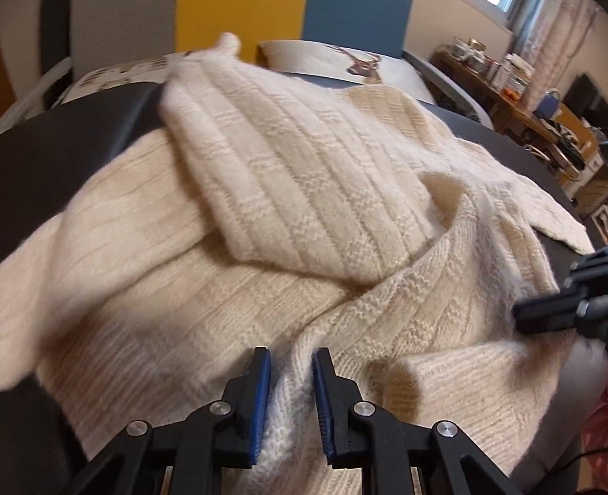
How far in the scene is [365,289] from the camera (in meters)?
0.15

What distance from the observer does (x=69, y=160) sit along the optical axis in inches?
7.81

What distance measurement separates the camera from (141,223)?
0.14 metres

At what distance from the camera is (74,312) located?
0.11 metres

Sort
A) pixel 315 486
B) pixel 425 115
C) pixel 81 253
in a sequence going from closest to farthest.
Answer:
pixel 315 486
pixel 81 253
pixel 425 115

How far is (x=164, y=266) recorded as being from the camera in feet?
0.47

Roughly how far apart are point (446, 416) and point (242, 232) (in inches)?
5.87

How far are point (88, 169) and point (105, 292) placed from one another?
15.8cm

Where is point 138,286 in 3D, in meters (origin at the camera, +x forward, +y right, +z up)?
(0.135, -0.094, -0.020)

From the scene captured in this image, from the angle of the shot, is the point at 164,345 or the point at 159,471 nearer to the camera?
the point at 159,471

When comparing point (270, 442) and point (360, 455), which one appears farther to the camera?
point (270, 442)

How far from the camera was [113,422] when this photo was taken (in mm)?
94

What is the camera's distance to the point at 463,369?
4.83 inches

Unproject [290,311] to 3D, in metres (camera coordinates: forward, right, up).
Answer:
(0.138, -0.007, -0.033)

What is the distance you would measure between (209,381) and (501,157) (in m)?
0.55

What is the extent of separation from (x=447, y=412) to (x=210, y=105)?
0.769ft

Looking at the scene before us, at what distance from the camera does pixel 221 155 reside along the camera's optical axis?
5.81 inches
